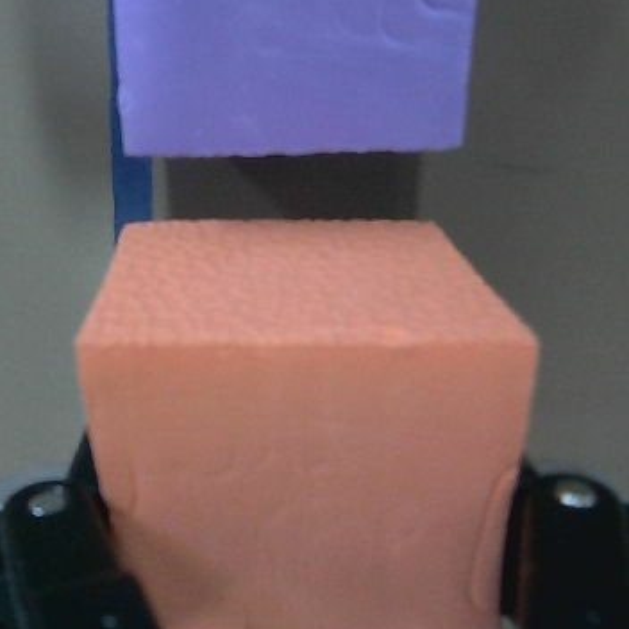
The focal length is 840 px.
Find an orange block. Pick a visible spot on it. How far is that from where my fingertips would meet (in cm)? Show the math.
Where the fingertips would meet: pixel (289, 414), depth ≈ 15.9 cm
Orange block: pixel (308, 388), depth ≈ 10.4 cm
Ahead = object depth - fingertip depth = 10.4 - 15.9 = -5.5 cm
Right of the fingertips ≈ -0.2 cm
Down from the fingertips ≈ -1.7 cm
Straight-line distance = √(ahead² + right² + down²) = √((-5.5)² + (-0.2)² + (-1.7)²) = 5.8 cm
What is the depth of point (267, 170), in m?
0.207
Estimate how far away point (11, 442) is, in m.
0.234
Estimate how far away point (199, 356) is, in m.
0.103
